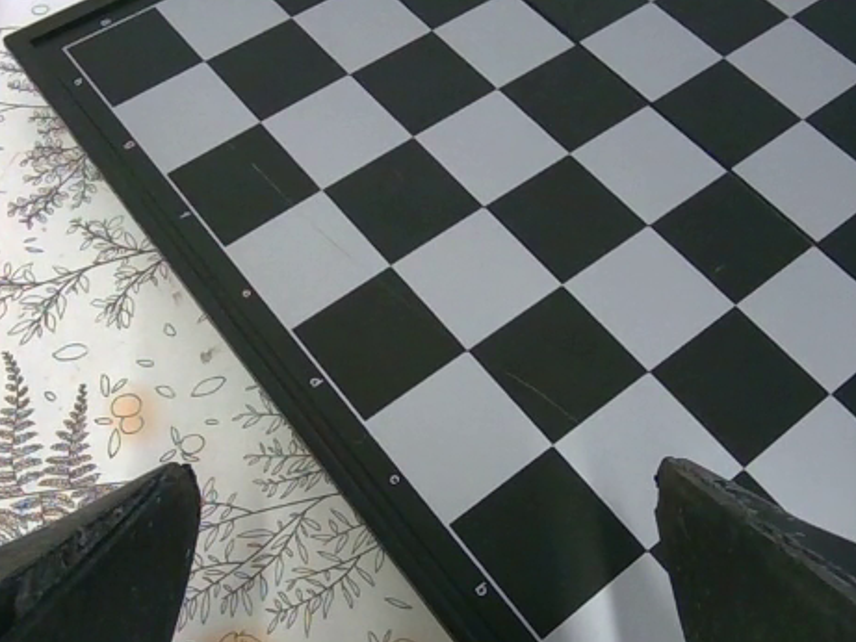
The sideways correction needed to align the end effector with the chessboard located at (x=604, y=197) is 5.5 cm right.
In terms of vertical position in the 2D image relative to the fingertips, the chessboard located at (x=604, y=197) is further up.
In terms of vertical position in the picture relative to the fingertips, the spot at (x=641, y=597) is further down.
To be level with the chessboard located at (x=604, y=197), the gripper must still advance 12.2 cm.
